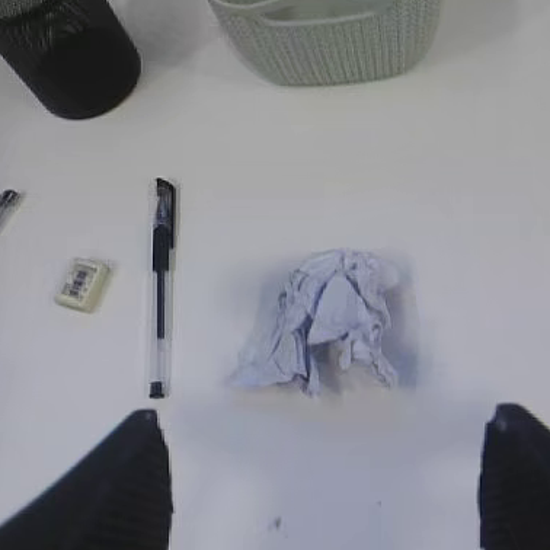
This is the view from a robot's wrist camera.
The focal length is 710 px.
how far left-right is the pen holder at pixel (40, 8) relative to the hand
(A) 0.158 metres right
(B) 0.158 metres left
B
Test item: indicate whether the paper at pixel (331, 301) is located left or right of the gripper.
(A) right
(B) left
A
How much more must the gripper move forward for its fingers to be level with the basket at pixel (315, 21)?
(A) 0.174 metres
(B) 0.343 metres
B
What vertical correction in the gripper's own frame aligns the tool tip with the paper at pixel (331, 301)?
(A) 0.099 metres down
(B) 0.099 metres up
A
